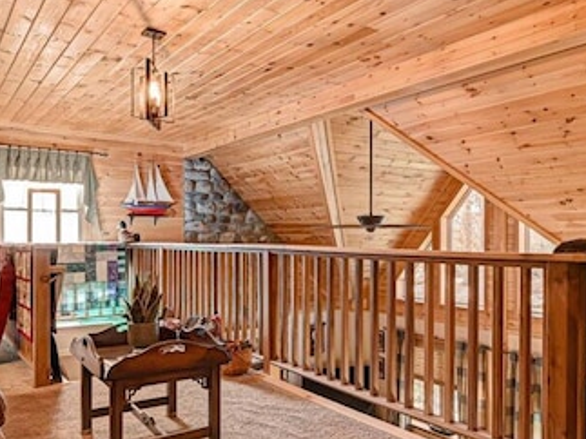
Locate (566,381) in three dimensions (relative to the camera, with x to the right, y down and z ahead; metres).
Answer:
(1.04, 0.62, 1.94)

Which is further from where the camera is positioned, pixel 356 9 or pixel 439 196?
pixel 439 196

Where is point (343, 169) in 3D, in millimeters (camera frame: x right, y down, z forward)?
(569, -531, 5920)

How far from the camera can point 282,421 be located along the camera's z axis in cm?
293

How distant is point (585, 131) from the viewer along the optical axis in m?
3.37

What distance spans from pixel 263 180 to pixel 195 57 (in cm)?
323

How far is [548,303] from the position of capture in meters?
2.00

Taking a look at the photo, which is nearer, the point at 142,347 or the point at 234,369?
the point at 142,347

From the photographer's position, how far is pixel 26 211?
6.91 m

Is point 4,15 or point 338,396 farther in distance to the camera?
point 338,396

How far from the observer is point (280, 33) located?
361 centimetres

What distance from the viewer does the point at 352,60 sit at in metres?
4.10

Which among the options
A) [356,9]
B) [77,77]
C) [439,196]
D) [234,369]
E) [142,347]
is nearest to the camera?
[142,347]

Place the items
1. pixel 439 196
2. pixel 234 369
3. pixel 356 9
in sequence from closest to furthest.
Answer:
1. pixel 356 9
2. pixel 234 369
3. pixel 439 196

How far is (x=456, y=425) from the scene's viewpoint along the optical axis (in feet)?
8.24

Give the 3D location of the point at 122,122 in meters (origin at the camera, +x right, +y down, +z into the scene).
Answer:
(-1.76, -1.04, 6.45)

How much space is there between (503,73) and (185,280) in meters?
3.29

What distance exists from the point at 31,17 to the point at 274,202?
4332 mm

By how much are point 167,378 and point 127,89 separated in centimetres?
324

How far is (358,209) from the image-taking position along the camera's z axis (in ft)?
20.7

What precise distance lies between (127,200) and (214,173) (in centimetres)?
128

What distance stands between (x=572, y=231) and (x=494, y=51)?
195 cm

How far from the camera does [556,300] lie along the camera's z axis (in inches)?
77.0
